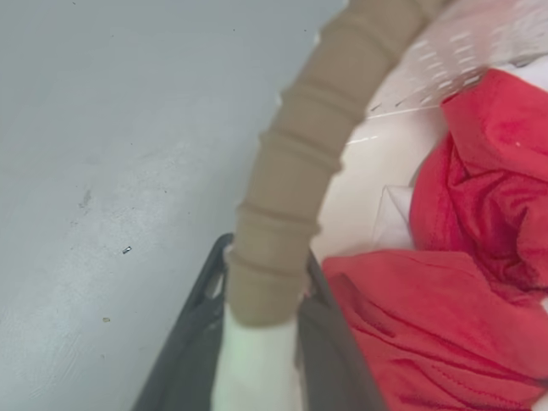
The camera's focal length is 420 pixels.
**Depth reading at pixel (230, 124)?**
The camera is 18.2 inches from pixel (230, 124).

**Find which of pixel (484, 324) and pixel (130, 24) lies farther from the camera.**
Pixel (130, 24), it's more distant.

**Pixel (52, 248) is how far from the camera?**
I'd say 17.4 inches.

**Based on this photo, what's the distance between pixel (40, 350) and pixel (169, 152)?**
Straight line: 10.0 inches.

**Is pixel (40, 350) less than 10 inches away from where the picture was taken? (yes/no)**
No

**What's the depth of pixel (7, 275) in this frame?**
17.2 inches.

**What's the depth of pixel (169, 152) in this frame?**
Roughly 17.9 inches from the viewpoint.

